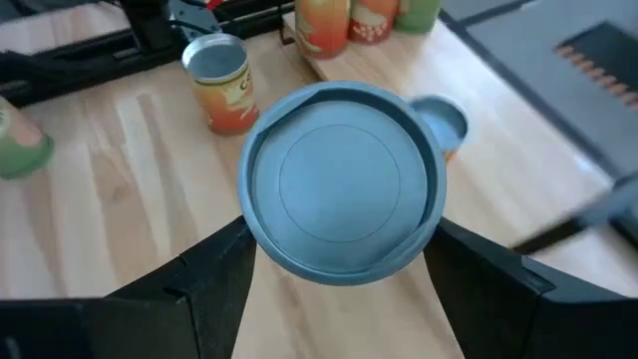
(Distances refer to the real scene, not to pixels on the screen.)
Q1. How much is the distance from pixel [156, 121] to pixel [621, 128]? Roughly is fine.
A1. approx 191 cm

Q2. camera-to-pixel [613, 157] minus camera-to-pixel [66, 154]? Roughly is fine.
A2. I'd say 100 cm.

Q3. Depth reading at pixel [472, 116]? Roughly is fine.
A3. Pixel [472, 116] sits about 37 cm away.

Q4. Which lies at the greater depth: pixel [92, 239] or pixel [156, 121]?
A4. The more distant is pixel [156, 121].

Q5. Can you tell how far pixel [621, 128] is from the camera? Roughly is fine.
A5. Looks like 146 cm.

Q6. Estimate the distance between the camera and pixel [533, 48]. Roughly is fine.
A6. 170 cm from the camera.

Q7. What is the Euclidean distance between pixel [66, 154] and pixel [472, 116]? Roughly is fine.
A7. I get 48 cm.

